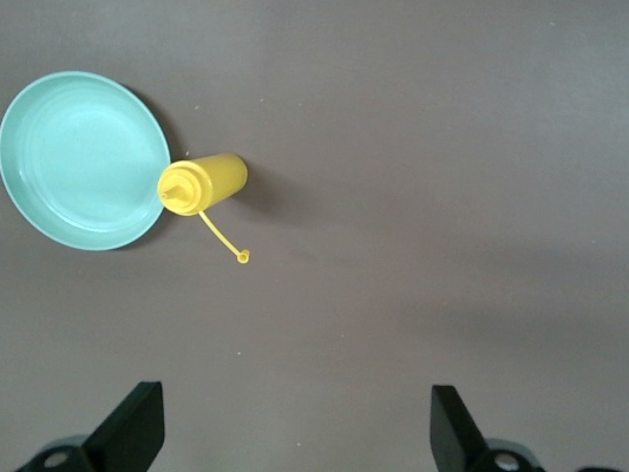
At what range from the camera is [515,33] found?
46.5 cm

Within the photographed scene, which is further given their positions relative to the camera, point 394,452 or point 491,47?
point 394,452

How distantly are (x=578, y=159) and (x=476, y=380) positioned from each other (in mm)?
292

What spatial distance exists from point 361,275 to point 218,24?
12.72 inches

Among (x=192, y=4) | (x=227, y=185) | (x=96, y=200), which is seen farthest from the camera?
(x=96, y=200)

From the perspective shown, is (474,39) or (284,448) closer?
(474,39)

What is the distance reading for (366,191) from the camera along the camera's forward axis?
520 mm

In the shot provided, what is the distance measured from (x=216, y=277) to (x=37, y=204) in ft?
0.74

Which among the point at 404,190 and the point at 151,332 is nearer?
the point at 404,190

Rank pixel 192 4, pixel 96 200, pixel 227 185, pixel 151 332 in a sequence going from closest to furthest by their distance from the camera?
pixel 227 185
pixel 192 4
pixel 96 200
pixel 151 332

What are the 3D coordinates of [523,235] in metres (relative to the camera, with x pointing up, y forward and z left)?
(0.001, 0.518, -0.241)

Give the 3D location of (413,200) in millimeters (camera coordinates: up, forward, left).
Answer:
(41, 518, -114)

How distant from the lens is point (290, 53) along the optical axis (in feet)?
1.61

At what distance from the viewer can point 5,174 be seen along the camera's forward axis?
0.53 meters

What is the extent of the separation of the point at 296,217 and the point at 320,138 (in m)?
0.10

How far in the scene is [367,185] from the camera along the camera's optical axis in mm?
518

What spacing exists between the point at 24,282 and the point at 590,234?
693mm

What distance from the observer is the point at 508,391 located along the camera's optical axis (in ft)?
1.87

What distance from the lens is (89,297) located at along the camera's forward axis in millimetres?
586

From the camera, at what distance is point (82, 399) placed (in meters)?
0.63

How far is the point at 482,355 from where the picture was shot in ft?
1.84

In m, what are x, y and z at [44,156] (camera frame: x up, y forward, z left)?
(0.093, 0.537, 0.314)

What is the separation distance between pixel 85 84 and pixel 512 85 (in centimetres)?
46.4
